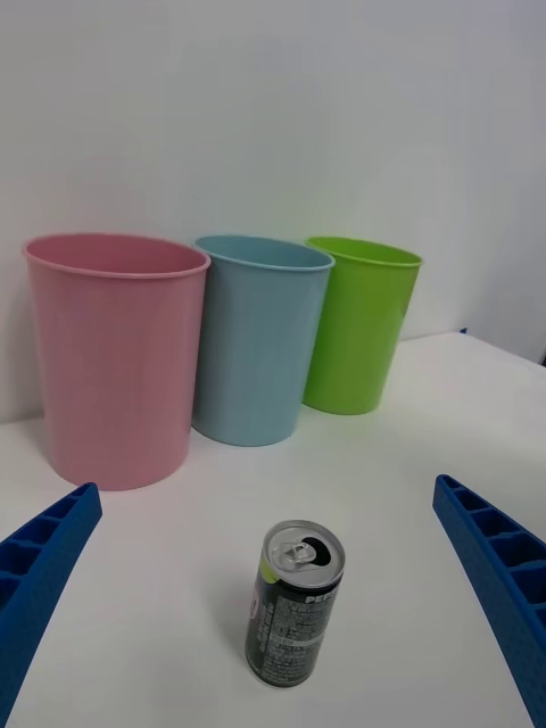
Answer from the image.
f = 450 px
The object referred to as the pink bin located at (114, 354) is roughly 26.8 cm long.
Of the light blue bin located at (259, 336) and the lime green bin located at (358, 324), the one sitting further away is the lime green bin.
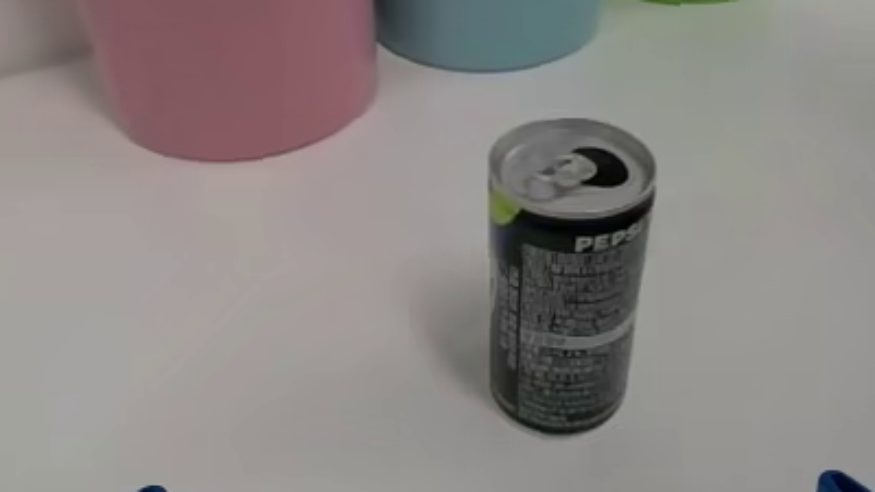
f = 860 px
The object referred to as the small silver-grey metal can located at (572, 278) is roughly 11.3 cm long.
